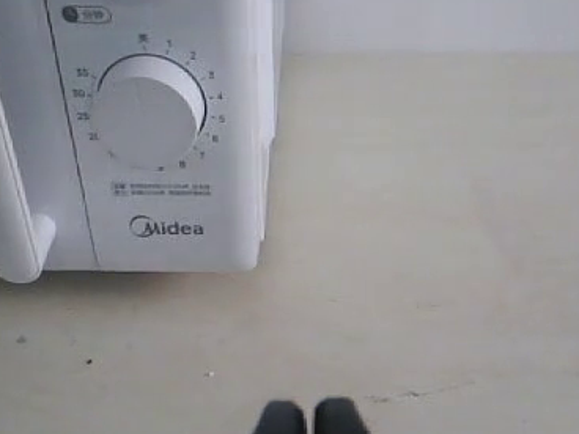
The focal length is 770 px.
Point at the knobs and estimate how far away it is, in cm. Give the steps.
Location: (151, 110)
Endpoints: (127, 164), (169, 60)
Size in pixels = sqrt((169 - 127)^2 + (164 - 60)^2) = 112 px
Physical size ≈ 5.0 cm
Depth = focal length * physical size / size in pixels = 770 * 5.0 / 112 = 34.4 cm
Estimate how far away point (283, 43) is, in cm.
65.7
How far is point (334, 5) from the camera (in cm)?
63.6
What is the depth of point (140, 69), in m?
0.32
